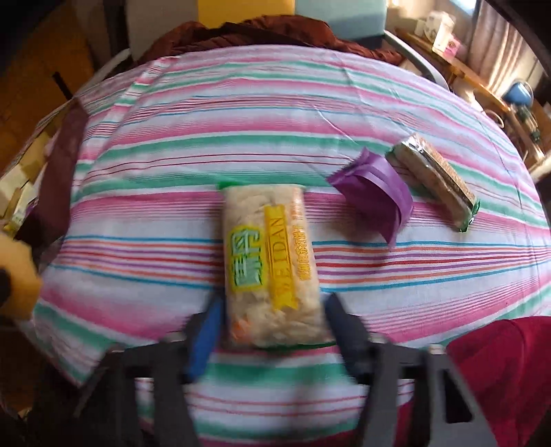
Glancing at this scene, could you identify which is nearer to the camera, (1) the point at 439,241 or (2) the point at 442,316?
(2) the point at 442,316

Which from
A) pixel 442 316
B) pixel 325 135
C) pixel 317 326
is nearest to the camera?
pixel 317 326

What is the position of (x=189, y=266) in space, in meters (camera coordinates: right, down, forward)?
(-0.058, 0.018, 0.135)

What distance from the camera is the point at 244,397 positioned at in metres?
0.105

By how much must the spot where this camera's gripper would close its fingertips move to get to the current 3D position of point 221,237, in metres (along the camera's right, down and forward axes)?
(-0.037, -0.038, 0.013)

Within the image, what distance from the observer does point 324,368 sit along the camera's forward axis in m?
0.112

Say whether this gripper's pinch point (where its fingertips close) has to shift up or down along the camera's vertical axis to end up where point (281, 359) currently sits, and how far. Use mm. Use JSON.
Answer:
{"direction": "down", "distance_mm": 36}

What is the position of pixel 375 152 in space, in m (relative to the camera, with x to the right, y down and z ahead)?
(0.099, -0.087, 0.178)

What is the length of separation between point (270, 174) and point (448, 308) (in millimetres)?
184

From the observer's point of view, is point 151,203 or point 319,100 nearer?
point 151,203

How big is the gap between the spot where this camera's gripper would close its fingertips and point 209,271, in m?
0.047

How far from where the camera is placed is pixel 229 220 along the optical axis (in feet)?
0.403

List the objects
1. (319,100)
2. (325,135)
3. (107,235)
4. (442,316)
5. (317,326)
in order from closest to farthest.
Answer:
(317,326)
(442,316)
(107,235)
(325,135)
(319,100)

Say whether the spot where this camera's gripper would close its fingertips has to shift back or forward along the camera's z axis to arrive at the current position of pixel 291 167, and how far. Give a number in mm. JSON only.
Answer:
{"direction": "forward", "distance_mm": 38}

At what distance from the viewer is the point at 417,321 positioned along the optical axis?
0.396 feet

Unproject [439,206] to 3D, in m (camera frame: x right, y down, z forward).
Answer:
(0.158, -0.032, 0.157)

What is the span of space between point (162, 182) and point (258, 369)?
163 millimetres

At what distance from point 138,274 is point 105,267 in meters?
0.039

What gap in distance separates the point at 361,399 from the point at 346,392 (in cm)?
1.3

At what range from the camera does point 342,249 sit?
141mm

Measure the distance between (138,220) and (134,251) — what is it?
2.6 cm

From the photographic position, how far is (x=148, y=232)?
5.64 inches

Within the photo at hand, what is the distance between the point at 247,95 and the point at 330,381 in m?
0.288

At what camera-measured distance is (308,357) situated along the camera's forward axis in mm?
115

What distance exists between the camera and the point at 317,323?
0.099 metres

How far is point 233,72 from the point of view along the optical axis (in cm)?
23.2

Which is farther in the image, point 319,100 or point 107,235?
point 319,100
